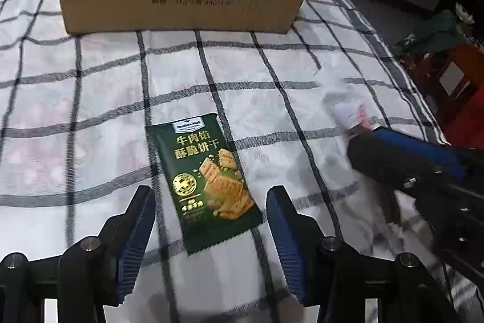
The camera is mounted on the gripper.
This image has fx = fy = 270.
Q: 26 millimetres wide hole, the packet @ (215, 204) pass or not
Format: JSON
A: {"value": false}
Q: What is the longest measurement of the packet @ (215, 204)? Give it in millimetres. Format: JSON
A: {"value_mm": 84}
